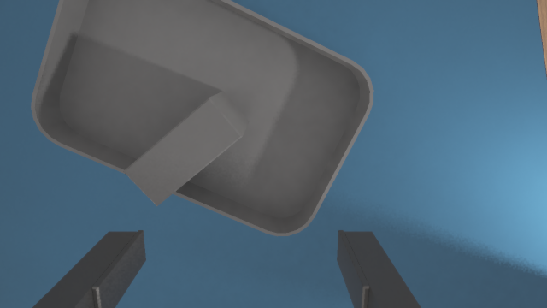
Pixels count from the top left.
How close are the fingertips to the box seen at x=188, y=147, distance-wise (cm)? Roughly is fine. 7
